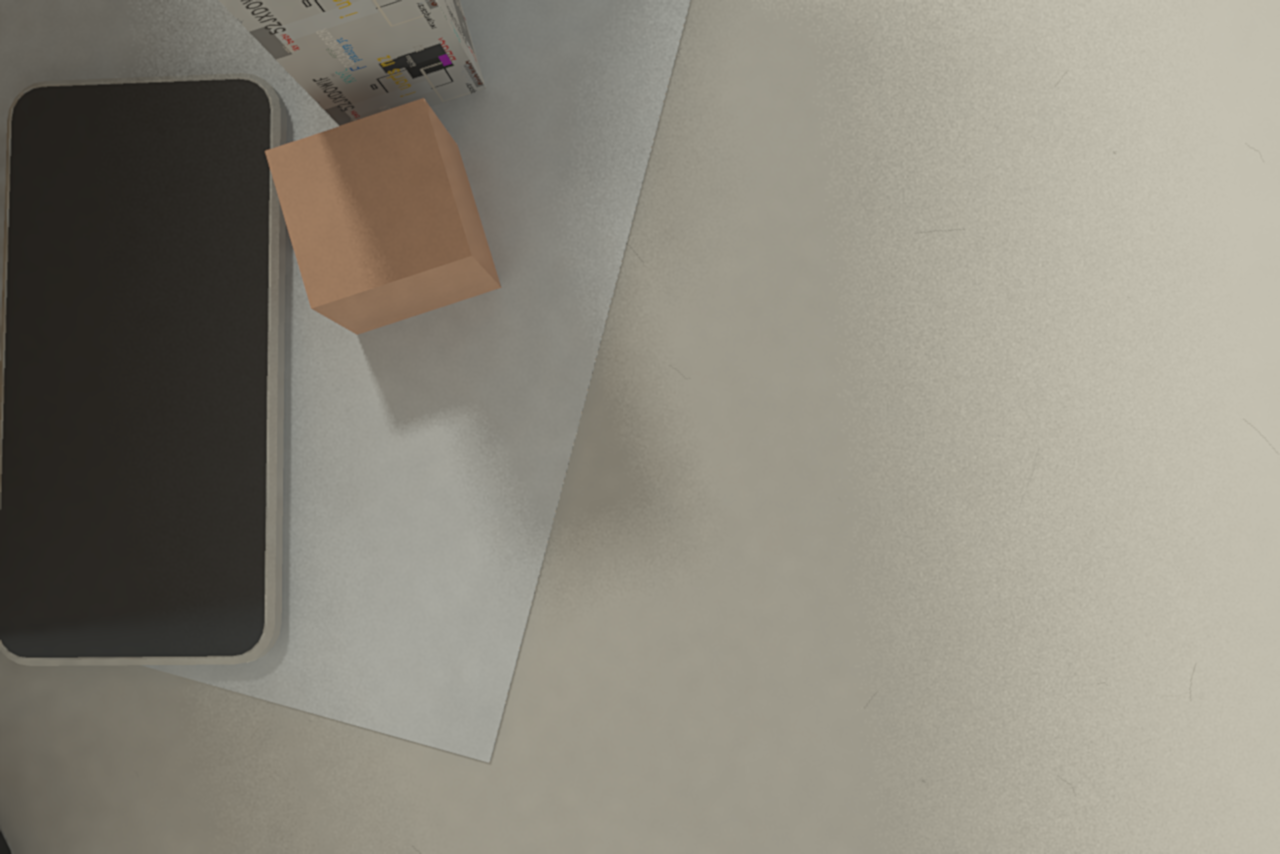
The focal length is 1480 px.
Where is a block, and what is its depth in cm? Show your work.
Position in the image: (382, 218)
Edge pixels: (350, 122), (413, 315)
Apparent size = sqrt((413 - 350)^2 + (315 - 122)^2) = 203 px
Actual size: about 5.0 cm
Distance from the camera = focal length * actual size / apparent size = 1480 * 5.0 / 203 = 36.5 cm
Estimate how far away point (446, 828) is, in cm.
35.9
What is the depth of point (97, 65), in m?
0.383
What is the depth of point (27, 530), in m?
0.365
